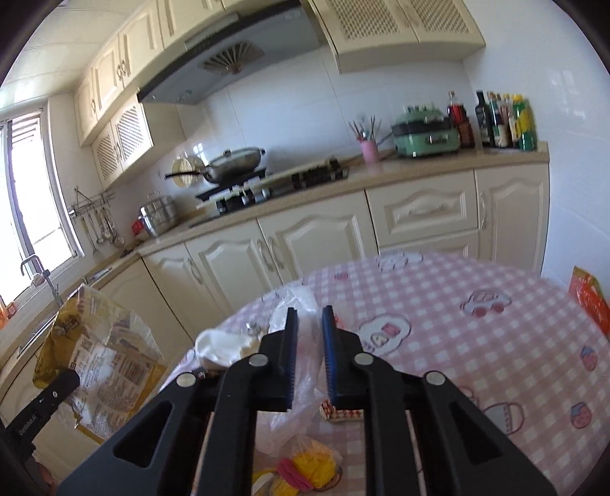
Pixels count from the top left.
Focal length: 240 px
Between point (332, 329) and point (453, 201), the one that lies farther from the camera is point (453, 201).
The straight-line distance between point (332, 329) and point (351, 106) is 130.7 centimetres.
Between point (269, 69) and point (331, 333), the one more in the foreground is point (331, 333).
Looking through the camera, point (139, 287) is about 105.4 centimetres away.
